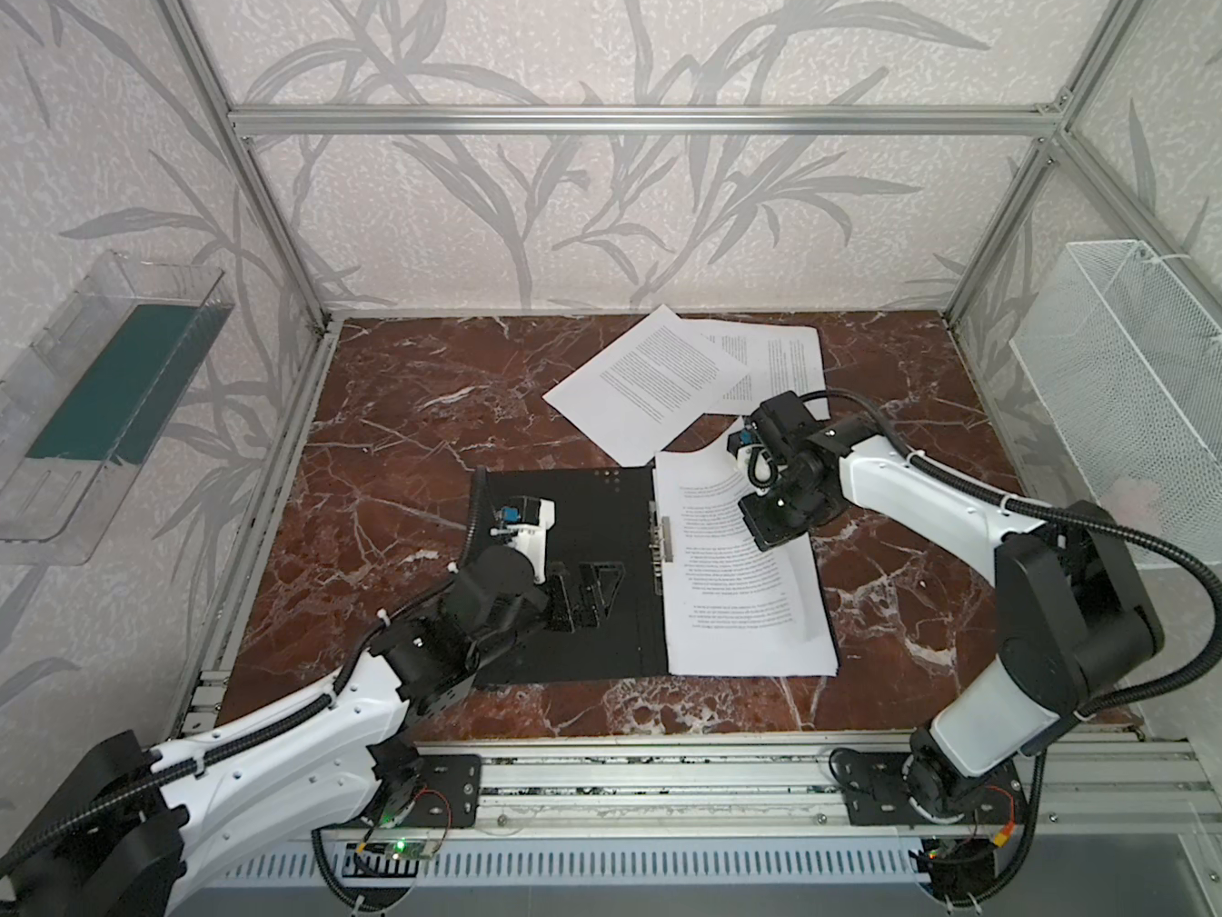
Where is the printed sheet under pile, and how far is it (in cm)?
(645, 392), 112.4 cm
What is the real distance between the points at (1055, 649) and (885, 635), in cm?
44.7
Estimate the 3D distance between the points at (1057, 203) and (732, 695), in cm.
86.3
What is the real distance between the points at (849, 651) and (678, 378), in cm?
48.9
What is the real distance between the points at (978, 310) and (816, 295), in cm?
29.0
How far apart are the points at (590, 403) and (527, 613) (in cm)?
46.1
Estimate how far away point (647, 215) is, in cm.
112.4
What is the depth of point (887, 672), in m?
0.844
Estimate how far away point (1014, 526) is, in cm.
49.9
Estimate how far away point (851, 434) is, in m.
0.663
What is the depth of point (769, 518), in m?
0.811
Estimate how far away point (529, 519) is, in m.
0.732
